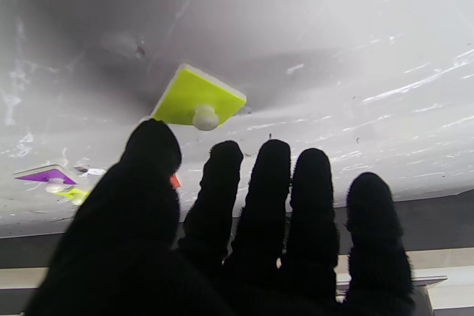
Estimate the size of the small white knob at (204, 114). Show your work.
Actual size ≈ 1.3 cm
Endpoints: (203, 104), (206, 131)
Size in pixels = √((206 − 203)² + (131 − 104)²) = 27 px
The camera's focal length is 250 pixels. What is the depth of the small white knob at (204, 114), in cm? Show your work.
Depth = focal length × actual size ÷ size in pixels = 250 × 1.3 ÷ 27 = 12.0 cm
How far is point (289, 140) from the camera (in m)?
0.187
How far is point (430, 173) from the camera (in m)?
0.316
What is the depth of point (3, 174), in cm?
19.7
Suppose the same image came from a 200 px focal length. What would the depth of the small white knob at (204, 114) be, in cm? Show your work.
Depth = focal length × actual size ÷ size in pixels = 200 × 1.3 ÷ 27 = 9.6 cm
